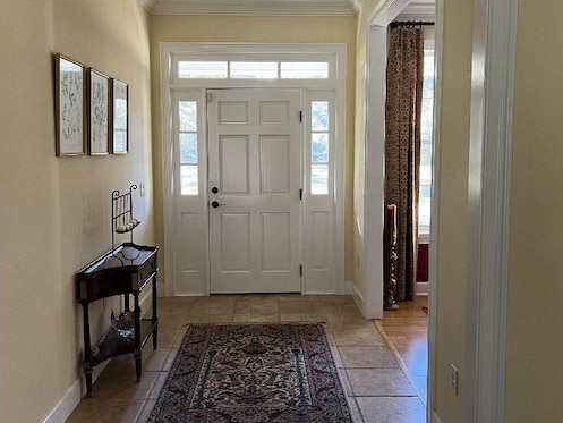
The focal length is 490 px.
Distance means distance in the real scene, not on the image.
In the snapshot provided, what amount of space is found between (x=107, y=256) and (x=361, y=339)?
1957 millimetres

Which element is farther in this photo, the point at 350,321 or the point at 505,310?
the point at 350,321

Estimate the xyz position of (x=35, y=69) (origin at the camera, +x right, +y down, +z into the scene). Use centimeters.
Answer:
(-115, -66, 227)

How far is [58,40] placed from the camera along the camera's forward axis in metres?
2.52

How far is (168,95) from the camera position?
4.66 m

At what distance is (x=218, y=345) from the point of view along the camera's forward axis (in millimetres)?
3697

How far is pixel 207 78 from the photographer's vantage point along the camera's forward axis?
184 inches

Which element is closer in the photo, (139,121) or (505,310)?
(505,310)

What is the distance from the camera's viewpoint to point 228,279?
4951 millimetres

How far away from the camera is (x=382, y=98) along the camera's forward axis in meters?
4.01

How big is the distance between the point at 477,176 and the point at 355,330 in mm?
2590

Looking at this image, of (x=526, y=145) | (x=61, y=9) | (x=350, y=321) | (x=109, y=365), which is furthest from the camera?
(x=350, y=321)

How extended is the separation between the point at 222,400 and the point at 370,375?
3.15ft

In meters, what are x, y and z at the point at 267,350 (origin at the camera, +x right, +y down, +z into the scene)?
(-0.10, 0.99, 3.58)

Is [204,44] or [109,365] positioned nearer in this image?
[109,365]

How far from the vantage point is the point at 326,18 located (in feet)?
15.2

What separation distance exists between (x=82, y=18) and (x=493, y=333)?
2697 mm

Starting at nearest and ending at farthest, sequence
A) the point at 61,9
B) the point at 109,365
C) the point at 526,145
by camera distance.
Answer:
the point at 526,145
the point at 61,9
the point at 109,365

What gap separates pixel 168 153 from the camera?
4743 millimetres

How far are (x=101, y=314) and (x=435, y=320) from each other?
2.08 m

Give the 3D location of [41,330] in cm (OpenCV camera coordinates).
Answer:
(-115, 57, 239)

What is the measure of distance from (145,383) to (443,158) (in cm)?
221

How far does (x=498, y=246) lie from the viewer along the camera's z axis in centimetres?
159
